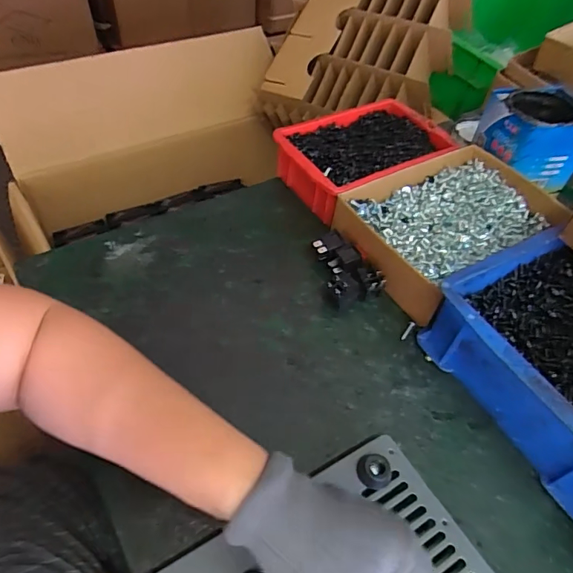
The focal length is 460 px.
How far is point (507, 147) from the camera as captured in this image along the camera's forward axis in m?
0.557

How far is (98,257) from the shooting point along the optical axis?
0.478 m

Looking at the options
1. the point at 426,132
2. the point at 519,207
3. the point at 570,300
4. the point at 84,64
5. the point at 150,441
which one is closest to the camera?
the point at 150,441

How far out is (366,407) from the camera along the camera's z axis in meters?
0.396

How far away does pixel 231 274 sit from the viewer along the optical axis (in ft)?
1.585

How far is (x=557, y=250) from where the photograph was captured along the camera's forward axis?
0.455 m

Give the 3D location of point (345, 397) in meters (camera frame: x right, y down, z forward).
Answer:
(0.051, 0.098, 0.399)

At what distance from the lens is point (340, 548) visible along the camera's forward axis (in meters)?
0.219

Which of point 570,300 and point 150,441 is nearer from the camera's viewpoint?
point 150,441

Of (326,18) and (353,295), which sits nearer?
(353,295)

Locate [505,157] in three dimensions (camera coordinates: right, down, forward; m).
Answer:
(0.259, -0.152, 0.563)

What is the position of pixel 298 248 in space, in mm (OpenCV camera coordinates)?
(13, -42, 519)

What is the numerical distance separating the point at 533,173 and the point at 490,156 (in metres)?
0.054

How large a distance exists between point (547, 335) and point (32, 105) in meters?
0.813

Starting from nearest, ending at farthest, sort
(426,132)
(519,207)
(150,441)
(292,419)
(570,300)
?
(150,441) → (292,419) → (570,300) → (519,207) → (426,132)

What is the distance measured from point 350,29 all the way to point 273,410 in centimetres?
72.9

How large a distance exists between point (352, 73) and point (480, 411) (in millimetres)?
619

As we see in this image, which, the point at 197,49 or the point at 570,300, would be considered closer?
the point at 570,300

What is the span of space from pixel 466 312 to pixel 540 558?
0.186 metres

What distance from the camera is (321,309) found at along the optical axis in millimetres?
464

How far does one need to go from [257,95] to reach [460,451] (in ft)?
2.352

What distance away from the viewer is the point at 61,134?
0.765m

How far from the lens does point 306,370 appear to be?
0.414 metres
